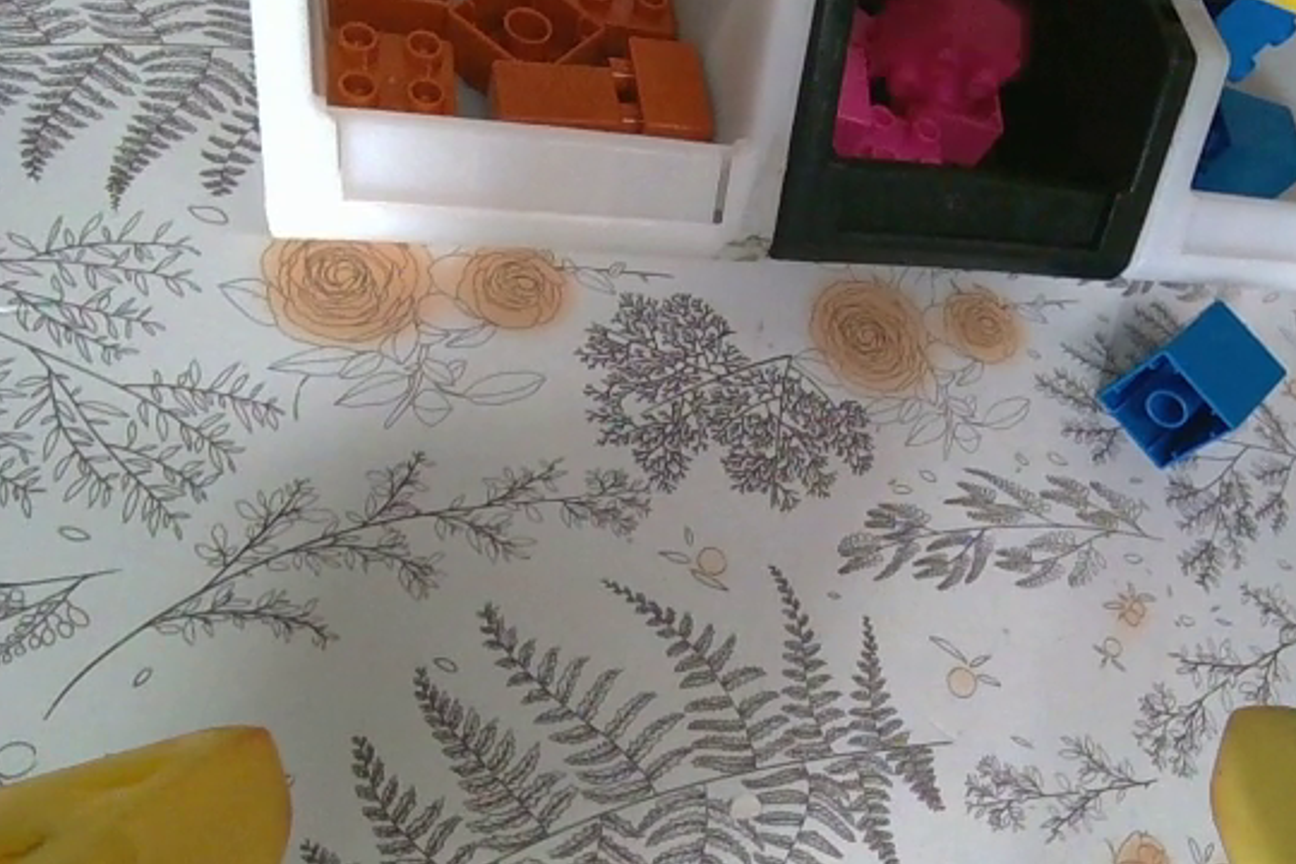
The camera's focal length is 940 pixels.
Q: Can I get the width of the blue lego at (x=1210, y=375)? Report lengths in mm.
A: 32 millimetres wide.
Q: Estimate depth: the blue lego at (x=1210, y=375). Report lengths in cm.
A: It's about 27.9 centimetres away.
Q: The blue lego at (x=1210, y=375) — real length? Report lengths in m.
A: Approximately 0.049 metres.
